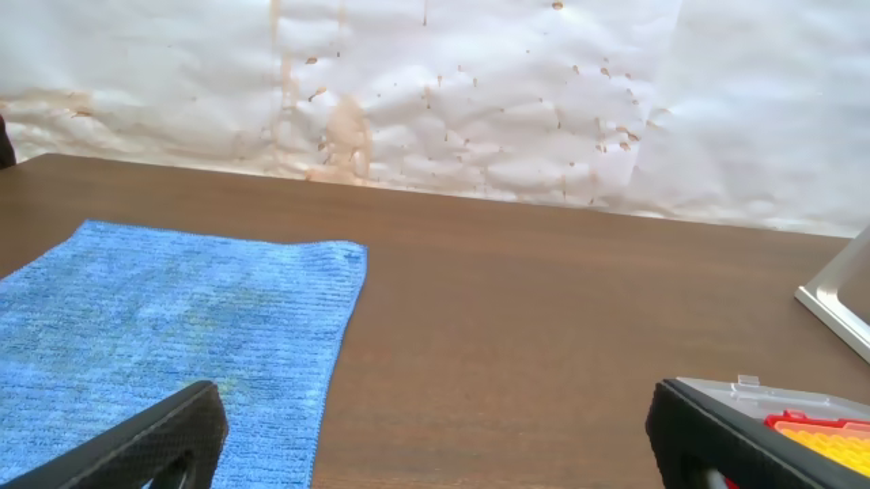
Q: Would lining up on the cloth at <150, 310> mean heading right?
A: No.
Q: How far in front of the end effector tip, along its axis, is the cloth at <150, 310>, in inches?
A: Around 8.1 inches.
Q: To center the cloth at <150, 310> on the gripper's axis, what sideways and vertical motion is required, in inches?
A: 9.2 inches to the left and 5.1 inches down.
